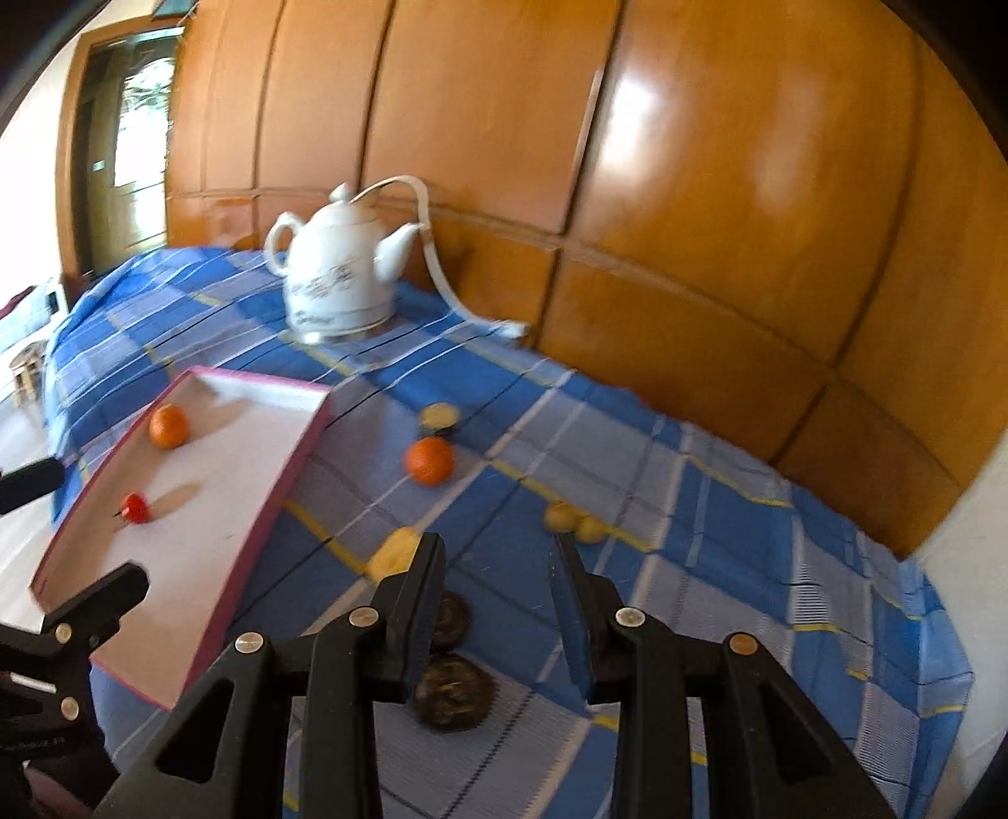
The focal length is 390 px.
Query: Measured from the camera, what are the coordinates of the yellow chunk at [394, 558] along x right, y up, z backward? Please use centimetres.
Result: (-6.5, -7.5, -23.4)
Query: What is the position of the white kettle expressed in the camera frame? Axes: x right, y up, z backward. Answer in centimetres.
Result: (-18.1, 19.7, -39.6)
